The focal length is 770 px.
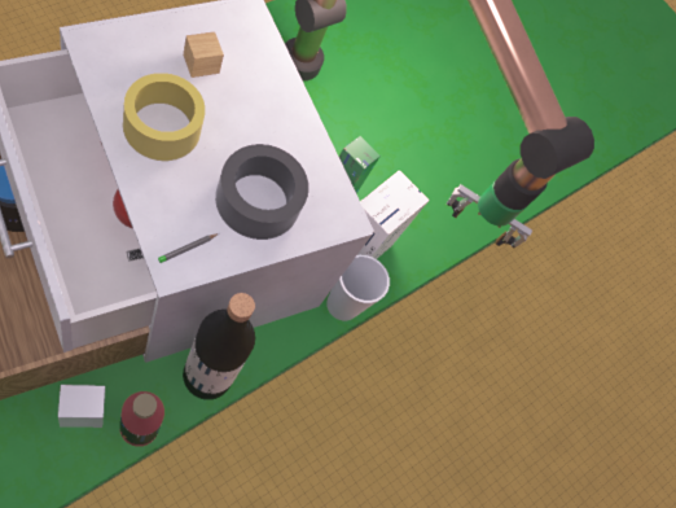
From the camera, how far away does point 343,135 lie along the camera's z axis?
1.411 metres

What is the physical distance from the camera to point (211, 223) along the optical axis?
959 millimetres

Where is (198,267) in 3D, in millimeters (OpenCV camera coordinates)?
(-170, 17, 929)

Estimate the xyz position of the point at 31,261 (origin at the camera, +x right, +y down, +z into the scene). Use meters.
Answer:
(-0.466, 0.011, 1.135)

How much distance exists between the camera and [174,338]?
108.0 centimetres

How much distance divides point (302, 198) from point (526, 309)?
67.05 inches

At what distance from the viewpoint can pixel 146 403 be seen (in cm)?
97.6

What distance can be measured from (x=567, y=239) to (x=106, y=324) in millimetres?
2040

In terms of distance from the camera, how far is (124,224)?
3.396ft

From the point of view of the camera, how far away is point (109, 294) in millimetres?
1013

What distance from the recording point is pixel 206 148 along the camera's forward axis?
1002mm

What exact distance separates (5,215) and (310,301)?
47.5 cm

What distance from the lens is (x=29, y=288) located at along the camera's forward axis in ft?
3.663

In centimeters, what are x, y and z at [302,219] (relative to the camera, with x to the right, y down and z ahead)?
(-4.7, -4.5, 99.8)

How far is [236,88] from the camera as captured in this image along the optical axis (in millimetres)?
1055
